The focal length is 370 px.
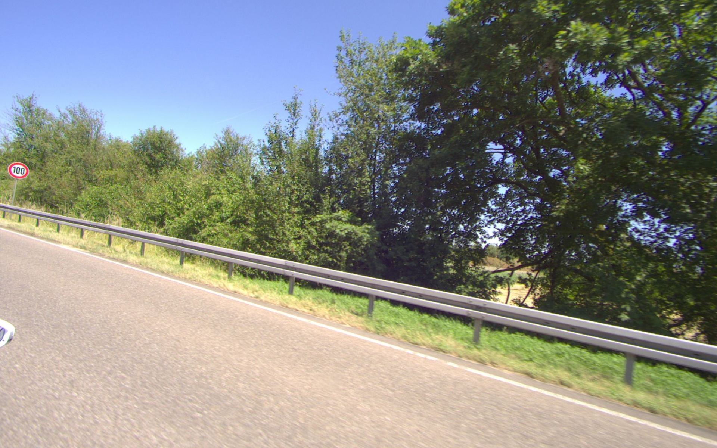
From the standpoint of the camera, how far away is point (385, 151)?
37.7 ft

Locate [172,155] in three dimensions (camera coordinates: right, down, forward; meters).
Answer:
(-10.47, -4.20, 20.53)

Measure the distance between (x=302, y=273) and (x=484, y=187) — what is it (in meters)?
9.52

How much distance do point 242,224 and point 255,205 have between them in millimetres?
1712

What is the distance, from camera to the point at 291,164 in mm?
12014

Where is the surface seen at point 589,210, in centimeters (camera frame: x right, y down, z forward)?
(599, -59, 963)

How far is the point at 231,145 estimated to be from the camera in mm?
17853

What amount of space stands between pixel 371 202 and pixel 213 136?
10.6m

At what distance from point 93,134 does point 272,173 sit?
23.6 m

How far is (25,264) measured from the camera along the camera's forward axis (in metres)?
7.56

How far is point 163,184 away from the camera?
16.7 meters

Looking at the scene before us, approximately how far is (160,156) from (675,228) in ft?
72.3

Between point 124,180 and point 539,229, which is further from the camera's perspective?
point 124,180

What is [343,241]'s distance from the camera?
36.4 feet

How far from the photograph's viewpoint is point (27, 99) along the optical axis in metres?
31.5

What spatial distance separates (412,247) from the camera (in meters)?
10.1

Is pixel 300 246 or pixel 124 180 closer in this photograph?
pixel 300 246

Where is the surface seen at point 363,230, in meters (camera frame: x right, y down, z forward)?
(0.08, -0.09, 9.36)

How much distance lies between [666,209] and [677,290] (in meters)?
1.61

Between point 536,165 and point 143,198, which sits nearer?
point 536,165

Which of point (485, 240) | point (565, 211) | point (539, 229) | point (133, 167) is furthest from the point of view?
point (133, 167)

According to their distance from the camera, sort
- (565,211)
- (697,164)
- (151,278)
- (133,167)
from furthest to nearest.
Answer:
(133,167)
(565,211)
(151,278)
(697,164)

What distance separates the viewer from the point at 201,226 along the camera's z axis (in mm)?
13675
